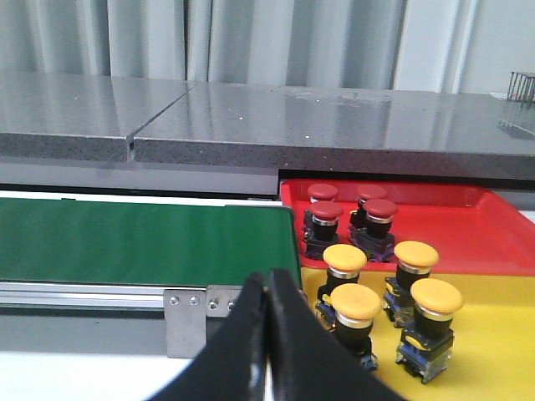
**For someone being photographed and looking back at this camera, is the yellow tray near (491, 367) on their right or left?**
left

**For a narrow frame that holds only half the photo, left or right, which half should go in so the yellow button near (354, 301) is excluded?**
left

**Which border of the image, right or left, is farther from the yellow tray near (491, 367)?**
left

